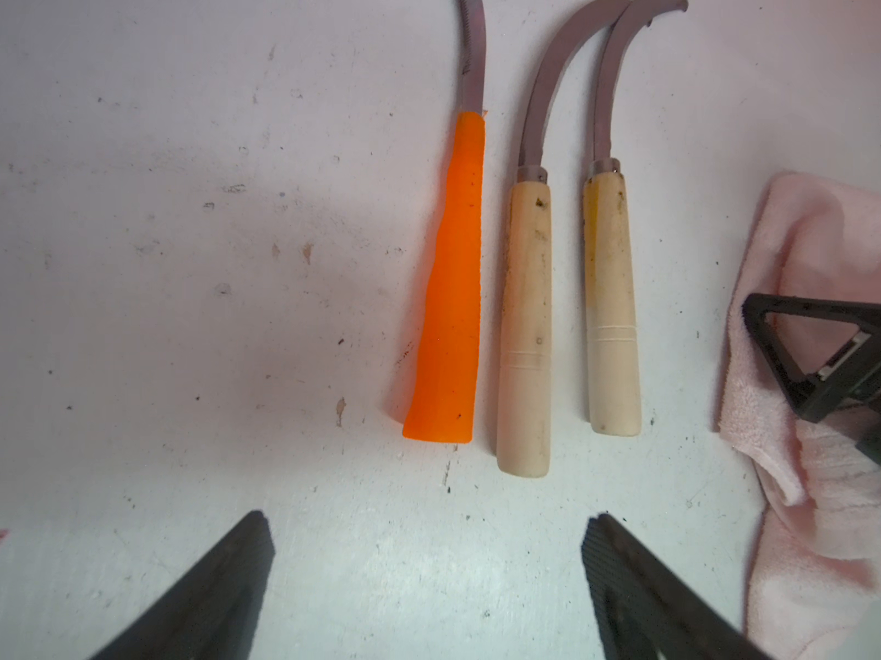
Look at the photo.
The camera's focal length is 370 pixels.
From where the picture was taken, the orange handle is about 16.1 centimetres away.
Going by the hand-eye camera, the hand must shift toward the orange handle up.
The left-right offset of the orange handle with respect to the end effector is 1.2 centimetres to the right.
